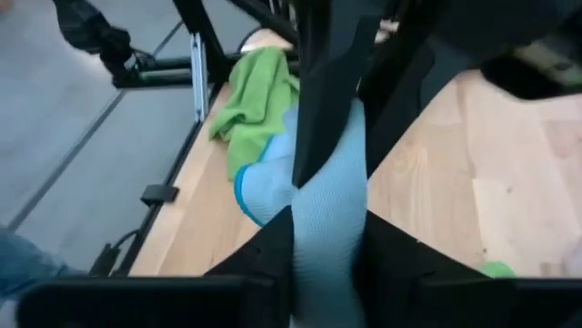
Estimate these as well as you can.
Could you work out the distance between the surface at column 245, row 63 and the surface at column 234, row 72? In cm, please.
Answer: 2.6 centimeters
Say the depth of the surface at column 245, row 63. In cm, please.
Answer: 50.9 centimeters
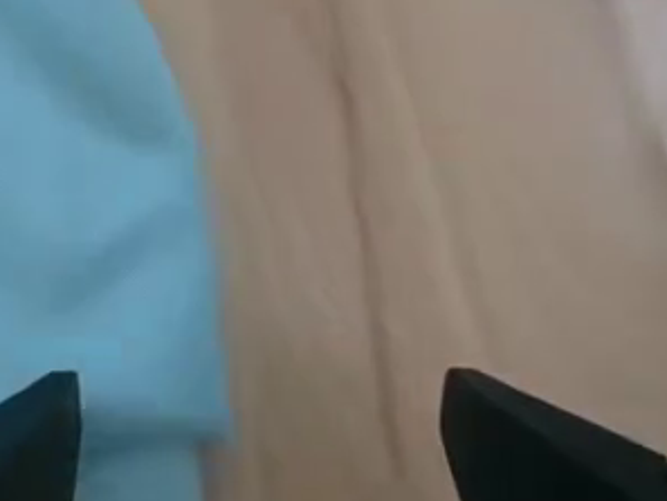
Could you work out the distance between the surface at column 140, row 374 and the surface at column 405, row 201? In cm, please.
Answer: 6.6 centimeters
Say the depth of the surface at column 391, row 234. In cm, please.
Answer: 15.3 centimeters
